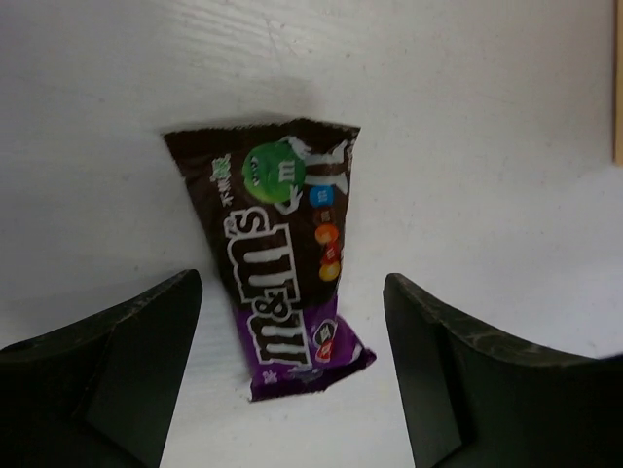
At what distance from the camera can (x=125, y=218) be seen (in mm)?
132

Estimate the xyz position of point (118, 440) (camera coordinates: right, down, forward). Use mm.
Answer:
(-43, 46, 87)

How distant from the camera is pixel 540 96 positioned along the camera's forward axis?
0.183m

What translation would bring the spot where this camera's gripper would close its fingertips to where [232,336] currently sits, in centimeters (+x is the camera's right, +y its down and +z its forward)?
(-2.7, 2.8, 2.2)

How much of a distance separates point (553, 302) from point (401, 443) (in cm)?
14.8

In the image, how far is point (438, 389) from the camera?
0.290 feet

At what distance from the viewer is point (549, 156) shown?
205mm

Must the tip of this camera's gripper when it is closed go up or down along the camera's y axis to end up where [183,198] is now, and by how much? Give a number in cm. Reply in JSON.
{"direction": "up", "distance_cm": 3.1}

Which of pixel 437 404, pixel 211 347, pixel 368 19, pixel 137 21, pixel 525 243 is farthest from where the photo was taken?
pixel 525 243

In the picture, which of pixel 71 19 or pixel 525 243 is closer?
pixel 71 19

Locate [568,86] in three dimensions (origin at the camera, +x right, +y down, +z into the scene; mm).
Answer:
(131, -75, 188)

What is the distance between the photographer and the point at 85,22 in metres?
0.105

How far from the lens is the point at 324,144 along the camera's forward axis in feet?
0.422

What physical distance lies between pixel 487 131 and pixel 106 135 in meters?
0.161

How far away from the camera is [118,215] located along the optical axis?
0.130 m

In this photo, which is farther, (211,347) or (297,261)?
(211,347)

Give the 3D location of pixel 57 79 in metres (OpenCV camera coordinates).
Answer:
(-0.070, -0.045, 0.108)

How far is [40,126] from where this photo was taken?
0.364ft

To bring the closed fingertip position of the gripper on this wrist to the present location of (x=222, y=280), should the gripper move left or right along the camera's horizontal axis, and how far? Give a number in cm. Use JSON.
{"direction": "left", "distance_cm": 2.7}

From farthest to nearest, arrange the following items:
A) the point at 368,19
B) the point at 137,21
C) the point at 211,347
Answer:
1. the point at 211,347
2. the point at 368,19
3. the point at 137,21

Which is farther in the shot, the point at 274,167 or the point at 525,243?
the point at 525,243

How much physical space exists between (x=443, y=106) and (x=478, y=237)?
0.081 meters

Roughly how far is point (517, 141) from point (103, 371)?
0.201 meters

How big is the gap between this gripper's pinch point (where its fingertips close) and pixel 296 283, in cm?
0.6

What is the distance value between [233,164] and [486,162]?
0.423 feet

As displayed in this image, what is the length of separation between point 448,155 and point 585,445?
5.82 inches

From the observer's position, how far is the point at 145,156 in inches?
4.95
